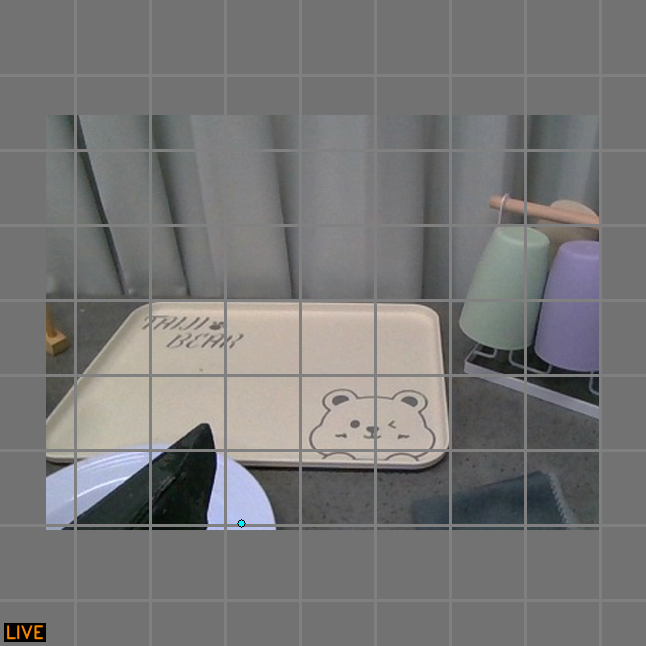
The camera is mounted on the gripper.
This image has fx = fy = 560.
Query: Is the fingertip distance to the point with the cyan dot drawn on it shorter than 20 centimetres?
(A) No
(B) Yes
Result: A
